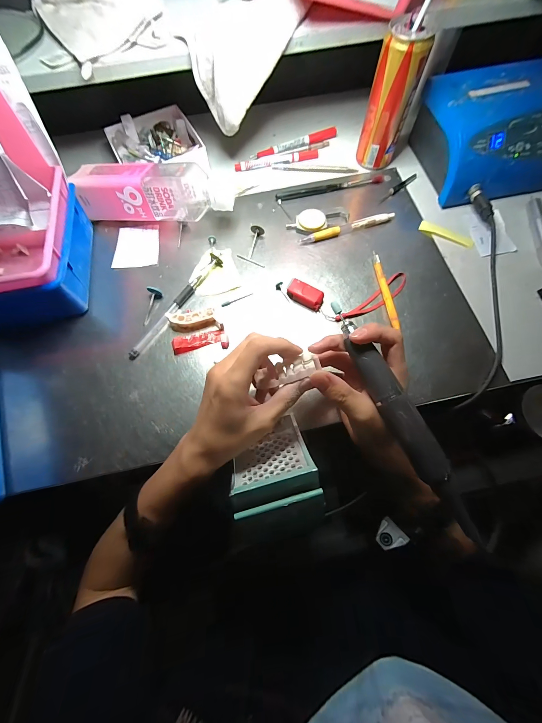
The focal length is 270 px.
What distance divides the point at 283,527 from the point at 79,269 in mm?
423

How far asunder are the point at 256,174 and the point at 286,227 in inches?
4.82

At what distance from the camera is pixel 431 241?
0.386m

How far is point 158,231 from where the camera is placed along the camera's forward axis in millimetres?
398

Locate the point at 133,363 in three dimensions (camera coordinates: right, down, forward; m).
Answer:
(-0.162, 0.003, 0.323)

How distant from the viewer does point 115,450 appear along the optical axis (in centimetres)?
29.5

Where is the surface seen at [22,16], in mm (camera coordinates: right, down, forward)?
(-309, -428, 340)

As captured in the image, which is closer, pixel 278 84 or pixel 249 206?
pixel 249 206

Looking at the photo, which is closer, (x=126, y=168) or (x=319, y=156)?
(x=126, y=168)

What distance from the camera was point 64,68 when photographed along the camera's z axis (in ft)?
1.039

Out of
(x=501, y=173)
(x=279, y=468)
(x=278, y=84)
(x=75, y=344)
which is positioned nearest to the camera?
(x=279, y=468)

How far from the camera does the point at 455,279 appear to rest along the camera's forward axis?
0.365 m

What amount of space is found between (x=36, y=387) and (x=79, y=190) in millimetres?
258

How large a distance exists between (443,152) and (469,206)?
8.4 cm

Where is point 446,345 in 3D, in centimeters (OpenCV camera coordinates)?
(21.3, -1.9, 33.3)

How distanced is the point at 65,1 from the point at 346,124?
40.8 centimetres

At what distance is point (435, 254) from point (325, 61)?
376 mm

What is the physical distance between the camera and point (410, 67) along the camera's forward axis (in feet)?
1.063

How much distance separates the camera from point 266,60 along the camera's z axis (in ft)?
1.086

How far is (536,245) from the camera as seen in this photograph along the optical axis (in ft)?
1.233

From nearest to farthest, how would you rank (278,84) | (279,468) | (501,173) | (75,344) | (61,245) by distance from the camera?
1. (279,468)
2. (61,245)
3. (75,344)
4. (501,173)
5. (278,84)

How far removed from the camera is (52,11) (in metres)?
0.336

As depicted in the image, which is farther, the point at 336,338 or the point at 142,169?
the point at 142,169
